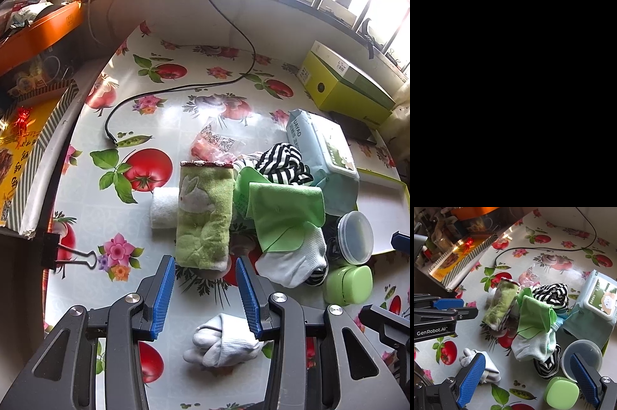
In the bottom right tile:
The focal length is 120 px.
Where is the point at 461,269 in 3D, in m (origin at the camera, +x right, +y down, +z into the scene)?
(-0.221, -0.163, 0.449)

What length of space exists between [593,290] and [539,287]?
113mm

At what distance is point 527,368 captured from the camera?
0.227 m

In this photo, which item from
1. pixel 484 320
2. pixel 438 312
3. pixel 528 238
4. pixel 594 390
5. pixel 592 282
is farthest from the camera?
pixel 528 238

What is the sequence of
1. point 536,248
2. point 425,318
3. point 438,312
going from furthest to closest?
point 536,248 → point 438,312 → point 425,318

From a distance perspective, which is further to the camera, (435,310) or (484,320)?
(484,320)

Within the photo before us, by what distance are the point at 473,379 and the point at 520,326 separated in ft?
0.545

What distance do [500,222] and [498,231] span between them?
2.11 inches

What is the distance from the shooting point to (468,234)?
1.926 ft

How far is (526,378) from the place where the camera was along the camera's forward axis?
0.712 ft

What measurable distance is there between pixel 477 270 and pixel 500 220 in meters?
0.362

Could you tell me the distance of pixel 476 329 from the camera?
299 millimetres

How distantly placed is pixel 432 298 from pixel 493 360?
178 millimetres

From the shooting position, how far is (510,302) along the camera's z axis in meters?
0.255

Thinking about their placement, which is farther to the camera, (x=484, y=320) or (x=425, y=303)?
(x=484, y=320)

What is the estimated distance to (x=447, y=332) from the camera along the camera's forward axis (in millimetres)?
119

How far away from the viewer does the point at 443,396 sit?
0.053 meters

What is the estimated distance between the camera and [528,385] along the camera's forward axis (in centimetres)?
20.9

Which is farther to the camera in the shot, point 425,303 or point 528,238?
point 528,238

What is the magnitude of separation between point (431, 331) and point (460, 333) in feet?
0.718

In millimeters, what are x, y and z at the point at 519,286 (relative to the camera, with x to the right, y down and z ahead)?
(8, -46, 255)

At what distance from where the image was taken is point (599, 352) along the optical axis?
0.154 metres

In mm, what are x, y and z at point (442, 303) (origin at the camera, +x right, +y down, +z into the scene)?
(-123, -12, 182)
